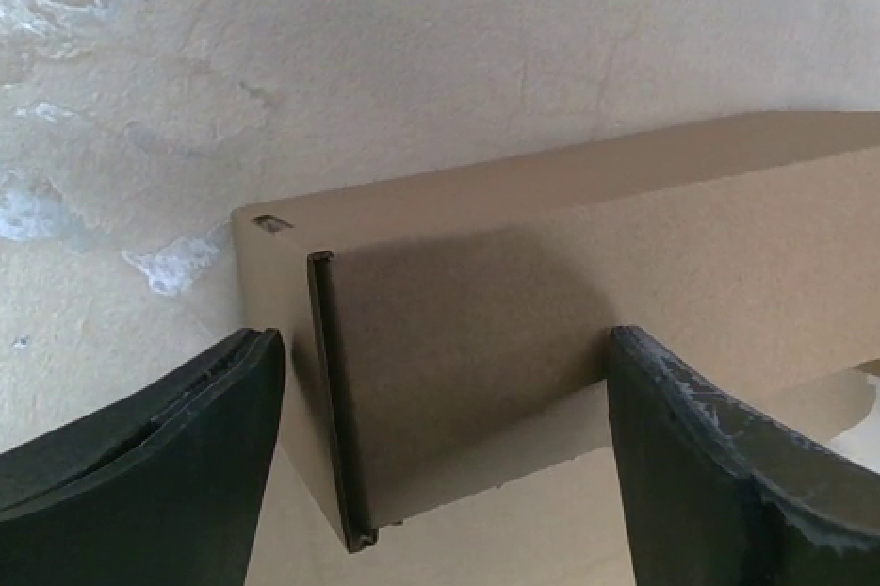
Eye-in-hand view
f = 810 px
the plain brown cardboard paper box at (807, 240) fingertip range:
7.9 cm
